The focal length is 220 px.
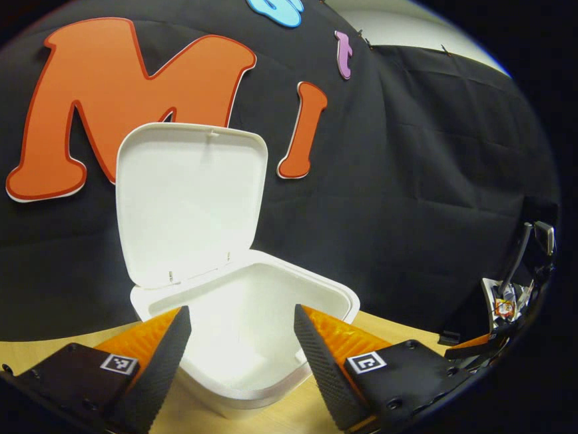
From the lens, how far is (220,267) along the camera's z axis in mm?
298

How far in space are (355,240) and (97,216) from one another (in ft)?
3.170

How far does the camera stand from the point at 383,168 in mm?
923

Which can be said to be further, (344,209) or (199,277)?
(344,209)

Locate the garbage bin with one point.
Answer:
(242,347)

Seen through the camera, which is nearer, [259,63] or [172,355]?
[172,355]

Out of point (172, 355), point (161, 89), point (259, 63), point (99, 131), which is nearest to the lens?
point (172, 355)

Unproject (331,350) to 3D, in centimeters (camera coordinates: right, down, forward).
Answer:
(2.6, 7.6, 8.8)

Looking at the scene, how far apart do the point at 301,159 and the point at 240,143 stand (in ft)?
1.134

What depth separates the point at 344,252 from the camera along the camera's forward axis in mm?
964

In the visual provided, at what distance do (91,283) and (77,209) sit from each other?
0.613 ft

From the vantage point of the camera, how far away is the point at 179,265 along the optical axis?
0.249 m

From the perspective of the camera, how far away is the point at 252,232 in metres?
0.353

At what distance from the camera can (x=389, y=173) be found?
3.041ft

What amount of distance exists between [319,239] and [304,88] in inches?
23.91

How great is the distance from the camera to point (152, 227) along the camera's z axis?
0.669ft

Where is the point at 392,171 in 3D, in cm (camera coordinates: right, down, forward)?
(50.6, -24.1, 91.7)

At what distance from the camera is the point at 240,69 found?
0.315 m
